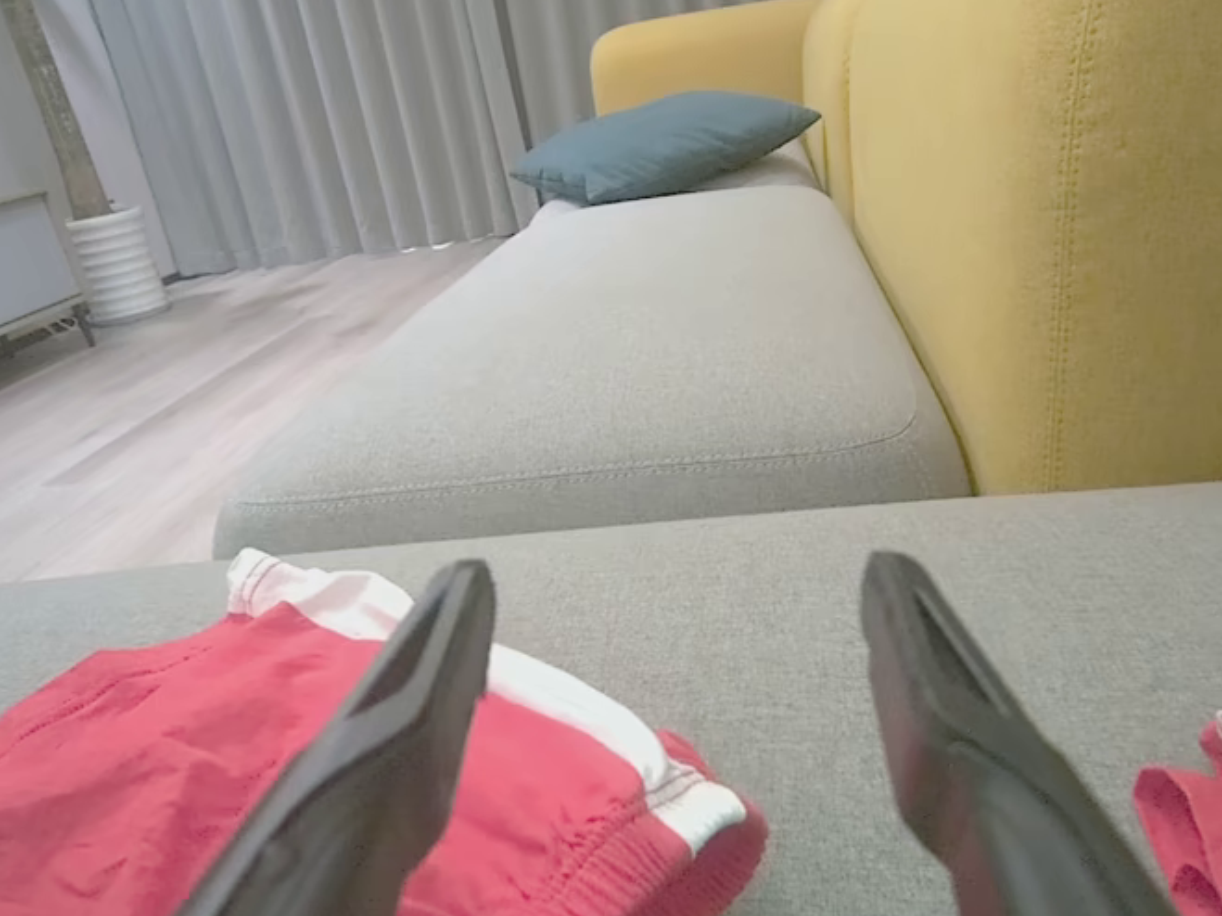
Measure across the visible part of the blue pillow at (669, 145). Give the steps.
Actual span: about 54.1 cm
Opposite edges: (530, 187), (800, 106)
Apparent span = sqrt((800 - 530)^2 + (187 - 106)^2) = 282 px
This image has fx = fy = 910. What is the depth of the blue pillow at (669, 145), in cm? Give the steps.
Depth = focal length * actual span / apparent span = 910 * 54.1 / 282 = 174.6 cm
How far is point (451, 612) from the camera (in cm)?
9.7
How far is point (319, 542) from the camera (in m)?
0.654
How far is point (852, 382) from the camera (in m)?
0.673
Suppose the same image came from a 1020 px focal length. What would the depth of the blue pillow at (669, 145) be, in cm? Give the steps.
Depth = focal length * actual span / apparent span = 1020 * 54.1 / 282 = 195.7 cm
